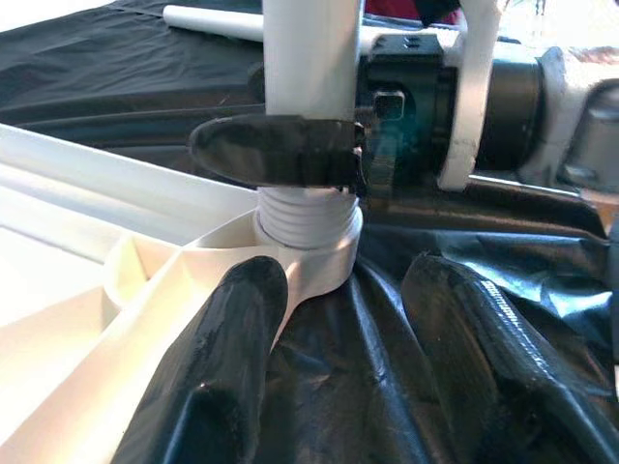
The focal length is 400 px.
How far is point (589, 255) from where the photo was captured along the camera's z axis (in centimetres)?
20.1

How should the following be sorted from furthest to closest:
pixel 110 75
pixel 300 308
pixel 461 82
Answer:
pixel 110 75
pixel 300 308
pixel 461 82

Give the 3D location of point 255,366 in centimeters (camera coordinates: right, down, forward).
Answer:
(-1.0, 2.3, 6.8)

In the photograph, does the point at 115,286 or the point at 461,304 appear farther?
the point at 115,286

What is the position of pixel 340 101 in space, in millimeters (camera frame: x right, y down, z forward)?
(9, -45, 133)

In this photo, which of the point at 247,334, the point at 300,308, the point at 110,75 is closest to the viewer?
the point at 247,334

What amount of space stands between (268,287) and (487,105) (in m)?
0.099

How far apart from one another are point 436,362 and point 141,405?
0.058 m

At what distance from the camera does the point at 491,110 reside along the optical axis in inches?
5.22

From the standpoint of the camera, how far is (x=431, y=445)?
0.417ft

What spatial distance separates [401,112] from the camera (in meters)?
0.132

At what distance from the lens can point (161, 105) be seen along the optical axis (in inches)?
12.18

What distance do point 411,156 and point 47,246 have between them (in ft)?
0.544

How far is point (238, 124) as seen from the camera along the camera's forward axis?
13.0cm

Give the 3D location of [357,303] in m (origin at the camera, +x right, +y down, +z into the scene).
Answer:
(0.019, 0.031, 0.172)

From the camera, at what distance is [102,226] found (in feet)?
0.571

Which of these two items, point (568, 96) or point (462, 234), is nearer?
point (568, 96)

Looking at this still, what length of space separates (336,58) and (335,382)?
0.369 feet

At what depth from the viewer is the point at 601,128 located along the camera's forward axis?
128 mm

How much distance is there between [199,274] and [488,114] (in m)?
0.121

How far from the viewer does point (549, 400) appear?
0.056 meters

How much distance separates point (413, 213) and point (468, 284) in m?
0.152
